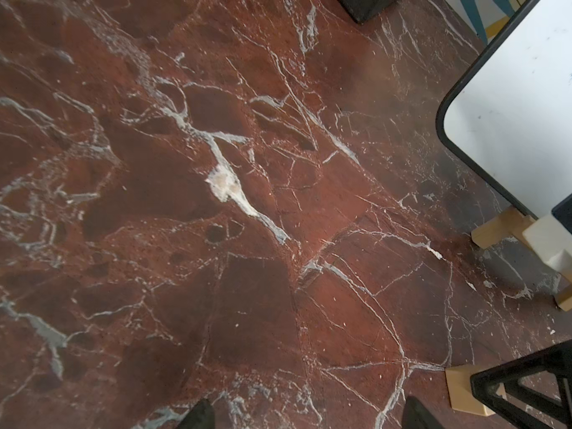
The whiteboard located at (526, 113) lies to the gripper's right.
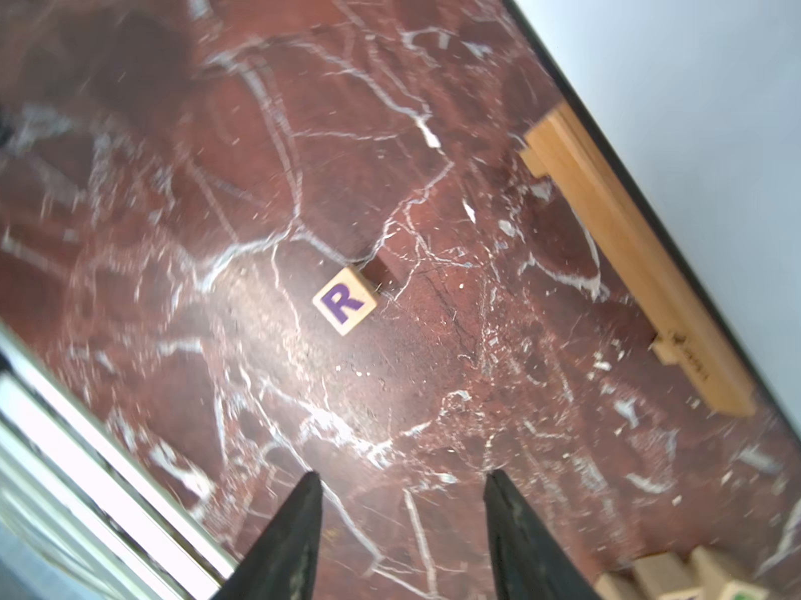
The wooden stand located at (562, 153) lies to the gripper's right.
